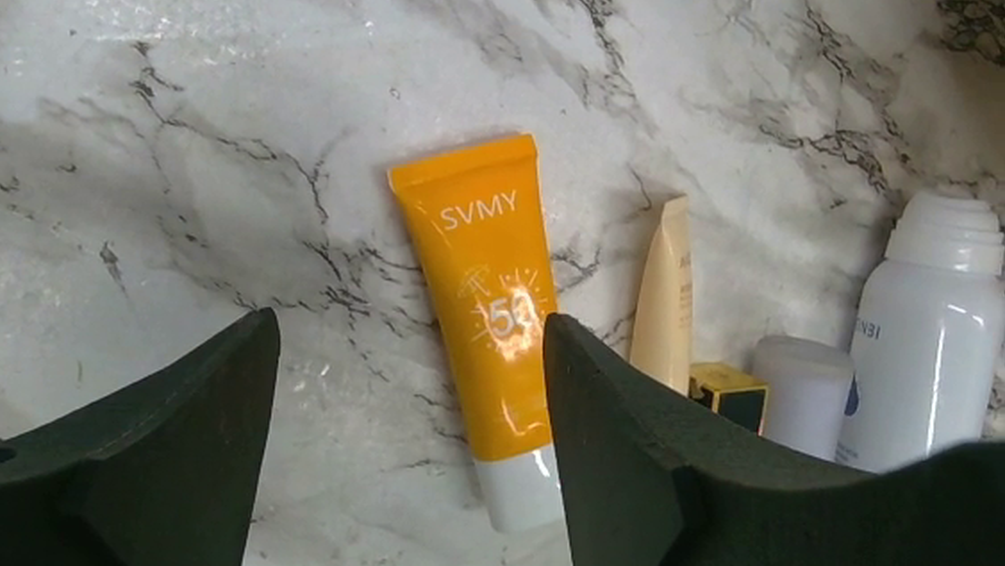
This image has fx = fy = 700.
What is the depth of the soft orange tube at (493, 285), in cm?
21.4
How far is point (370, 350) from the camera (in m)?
0.207
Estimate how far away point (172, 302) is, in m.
0.186
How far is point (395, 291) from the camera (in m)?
0.206
